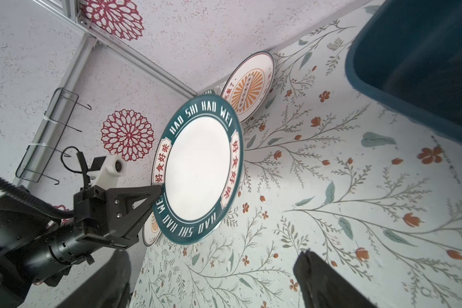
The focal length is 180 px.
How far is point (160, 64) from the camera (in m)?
0.654
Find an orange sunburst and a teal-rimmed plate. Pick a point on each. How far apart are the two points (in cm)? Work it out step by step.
Orange sunburst: at (249, 87), depth: about 43.6 cm
Teal-rimmed plate: at (198, 163), depth: about 24.5 cm
Gap in the image plane: about 19.1 cm
Depth gap = 43.6 - 24.5 = 19.1 cm
Distance = sqrt(gap in the image plane^2 + depth gap^2) = sqrt(19.1^2 + 19.1^2) = 27.0 cm
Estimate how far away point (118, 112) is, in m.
0.623
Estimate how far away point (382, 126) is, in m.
0.210
